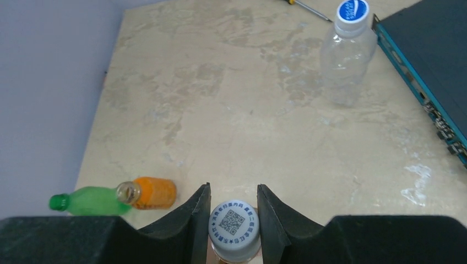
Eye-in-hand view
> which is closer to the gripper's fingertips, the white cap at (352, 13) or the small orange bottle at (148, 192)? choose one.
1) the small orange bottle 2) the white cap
2)
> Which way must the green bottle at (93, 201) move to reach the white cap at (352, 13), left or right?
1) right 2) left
1)
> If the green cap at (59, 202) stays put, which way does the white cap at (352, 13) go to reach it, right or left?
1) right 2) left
2)
